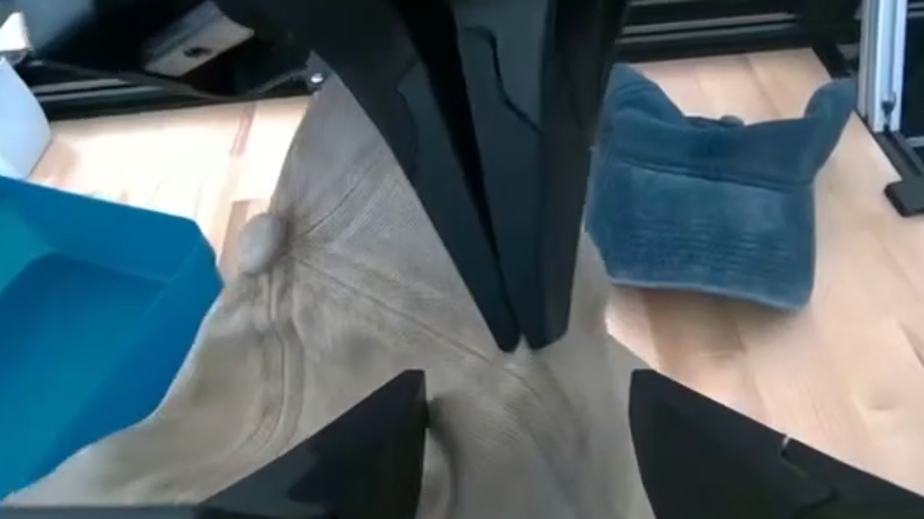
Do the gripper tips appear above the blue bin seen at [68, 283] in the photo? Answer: no
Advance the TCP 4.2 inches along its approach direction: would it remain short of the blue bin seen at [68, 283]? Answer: yes
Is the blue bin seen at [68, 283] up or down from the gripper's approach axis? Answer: down
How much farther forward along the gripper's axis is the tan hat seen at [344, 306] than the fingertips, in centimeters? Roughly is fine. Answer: 3 centimeters
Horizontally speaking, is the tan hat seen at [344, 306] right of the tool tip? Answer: no
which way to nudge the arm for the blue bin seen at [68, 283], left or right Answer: left
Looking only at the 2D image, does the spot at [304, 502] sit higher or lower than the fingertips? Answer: lower
